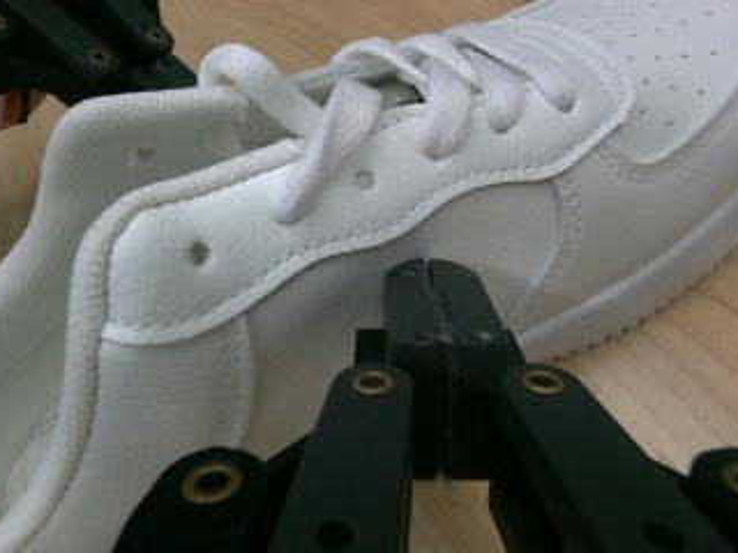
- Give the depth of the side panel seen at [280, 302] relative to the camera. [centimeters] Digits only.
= 9.2
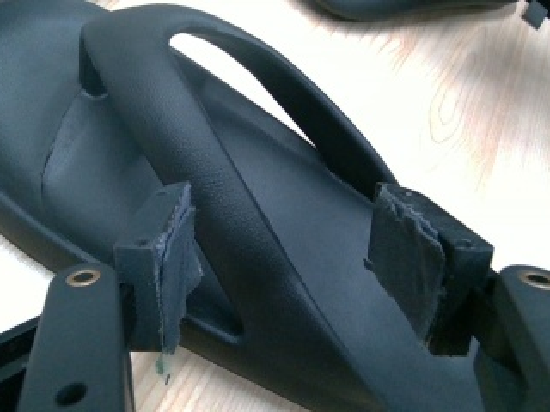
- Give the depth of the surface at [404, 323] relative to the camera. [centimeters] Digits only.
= 16.2
